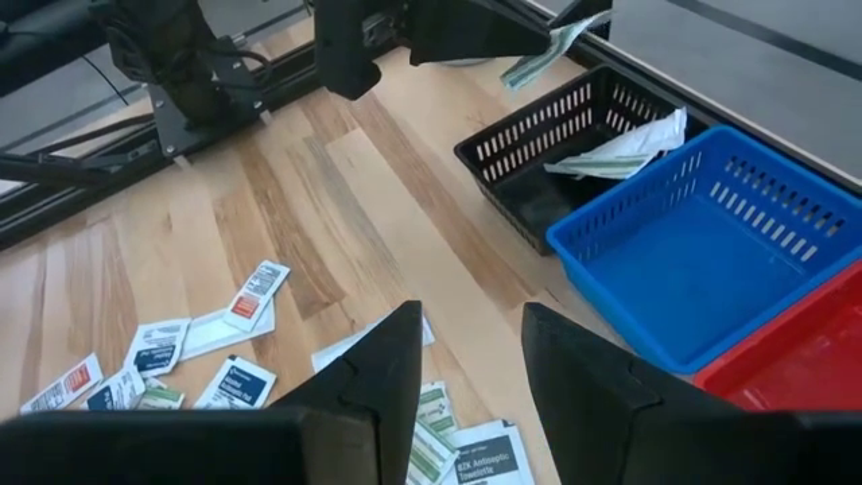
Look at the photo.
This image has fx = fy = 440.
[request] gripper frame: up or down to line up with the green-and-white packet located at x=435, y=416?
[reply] In the gripper frame, the vertical direction toward the green-and-white packet located at x=435, y=416 is down.
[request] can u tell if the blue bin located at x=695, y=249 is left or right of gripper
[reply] With respect to the fingers, the blue bin located at x=695, y=249 is located on the right.
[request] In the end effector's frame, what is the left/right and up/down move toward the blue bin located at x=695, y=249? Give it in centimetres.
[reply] Aligning the claw with the blue bin located at x=695, y=249 in the gripper's frame takes 17.6 centimetres to the right and 5.7 centimetres down.
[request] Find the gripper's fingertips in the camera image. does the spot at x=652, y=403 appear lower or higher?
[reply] The spot at x=652, y=403 is lower in the camera image.
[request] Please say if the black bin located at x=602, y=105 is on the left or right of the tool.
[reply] The black bin located at x=602, y=105 lies to the gripper's right.
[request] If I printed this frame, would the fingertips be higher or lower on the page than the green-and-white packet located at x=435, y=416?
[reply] The fingertips are higher in the frame.
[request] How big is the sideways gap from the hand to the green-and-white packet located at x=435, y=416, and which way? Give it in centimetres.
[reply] The left/right displacement of the green-and-white packet located at x=435, y=416 relative to the tool tip is 0.8 centimetres to the left.
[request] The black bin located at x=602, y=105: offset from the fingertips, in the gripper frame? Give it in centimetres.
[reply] In the end effector's own frame, reaching the black bin located at x=602, y=105 takes a move of 13.8 centimetres to the right, 3.4 centimetres up and 30.2 centimetres forward.
